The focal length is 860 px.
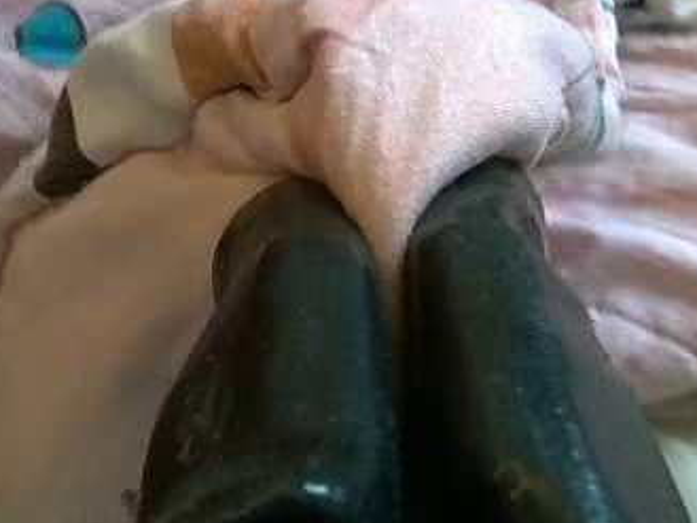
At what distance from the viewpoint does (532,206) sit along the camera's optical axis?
7.5 centimetres

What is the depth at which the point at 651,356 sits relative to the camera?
14.03 inches

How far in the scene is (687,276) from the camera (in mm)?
360

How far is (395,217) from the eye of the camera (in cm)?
7.1

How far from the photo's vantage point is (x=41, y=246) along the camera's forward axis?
14.5cm

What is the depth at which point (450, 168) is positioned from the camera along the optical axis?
0.076 metres

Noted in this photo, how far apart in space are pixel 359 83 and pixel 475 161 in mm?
14

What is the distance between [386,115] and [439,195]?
0.034ft

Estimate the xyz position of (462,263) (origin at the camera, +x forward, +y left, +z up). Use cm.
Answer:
(6.4, -0.9, 0.0)

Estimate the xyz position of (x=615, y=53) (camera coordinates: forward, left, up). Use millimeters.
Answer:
(448, -144, 113)

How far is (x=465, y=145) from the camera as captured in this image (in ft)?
0.254

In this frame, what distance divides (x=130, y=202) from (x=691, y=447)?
0.309 metres

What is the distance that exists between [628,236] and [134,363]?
290 millimetres

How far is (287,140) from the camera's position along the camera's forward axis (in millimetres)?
90

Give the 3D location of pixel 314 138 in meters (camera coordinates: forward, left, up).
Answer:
(0.083, 0.003, 0.012)

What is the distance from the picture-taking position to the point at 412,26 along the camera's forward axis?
9.2 cm
